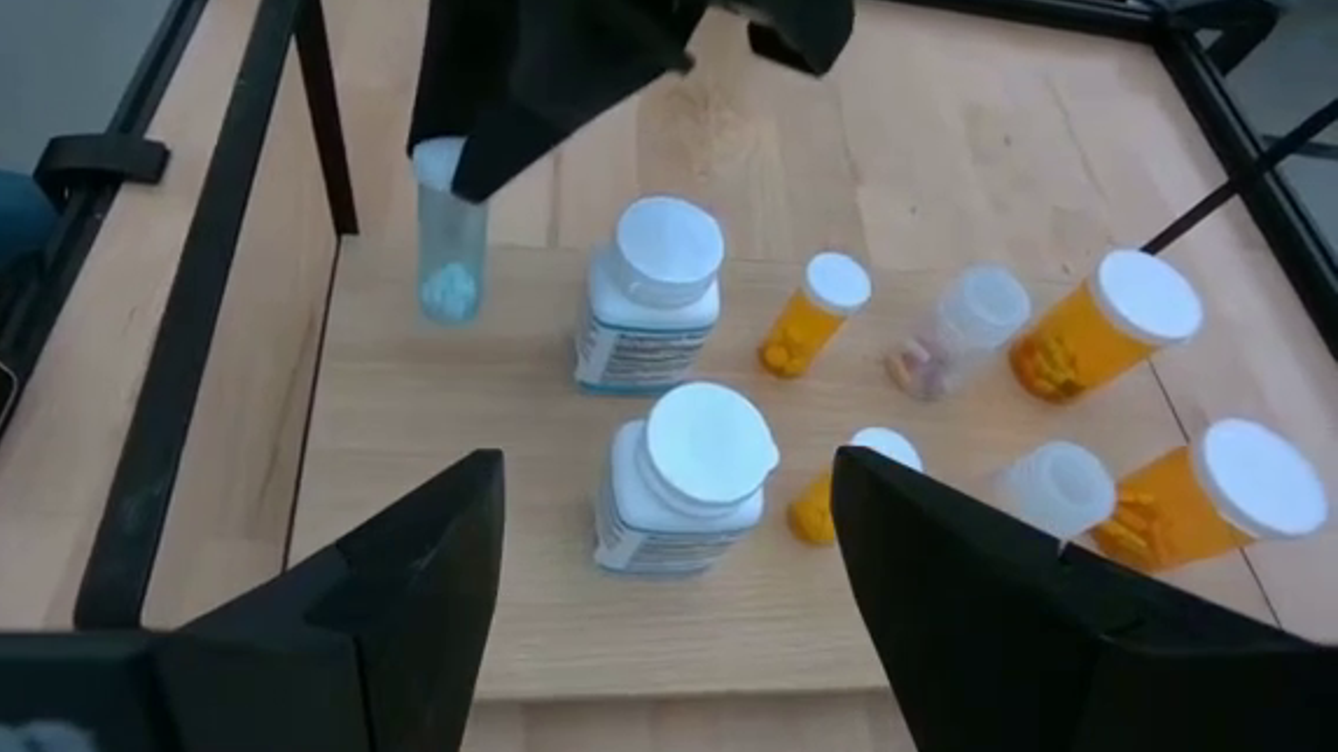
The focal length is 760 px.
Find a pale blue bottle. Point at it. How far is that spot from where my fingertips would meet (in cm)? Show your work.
Where the fingertips would meet: at (668, 477), depth ~ 10.9 cm
Pale blue bottle: at (447, 251), depth ~ 25.7 cm
Forward = object depth - fingertip depth = 25.7 - 10.9 = 14.8 cm
Right of the fingertips ~ -6.1 cm
Down from the fingertips ~ -5.2 cm
Straight-line distance = sqrt(forward**2 + right**2 + down**2) = sqrt(14.8**2 + (-6.1)**2 + (-5.2)**2) = 16.8 cm
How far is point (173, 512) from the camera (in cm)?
14.8
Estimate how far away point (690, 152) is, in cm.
47.4
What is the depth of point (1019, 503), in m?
0.271
